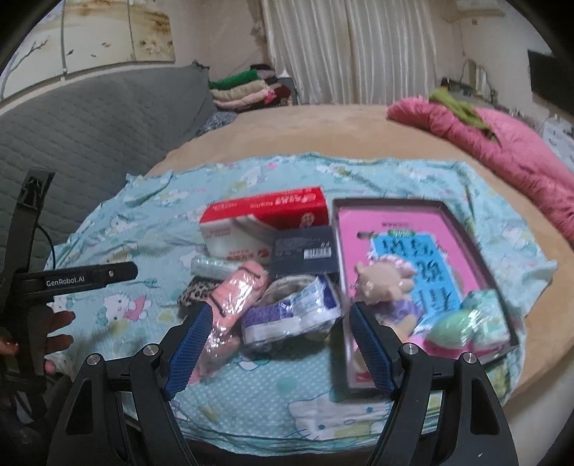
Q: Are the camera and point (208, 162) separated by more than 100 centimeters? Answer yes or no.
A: no
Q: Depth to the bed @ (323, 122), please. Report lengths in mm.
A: 962 millimeters, roughly.
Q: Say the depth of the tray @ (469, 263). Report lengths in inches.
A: The depth is 9.9 inches.
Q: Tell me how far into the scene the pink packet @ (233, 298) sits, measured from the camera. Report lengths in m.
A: Approximately 0.220 meters.
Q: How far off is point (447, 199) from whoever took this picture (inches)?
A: Point (447, 199) sits about 15.0 inches away.
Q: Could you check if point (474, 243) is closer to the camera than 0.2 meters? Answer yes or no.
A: no
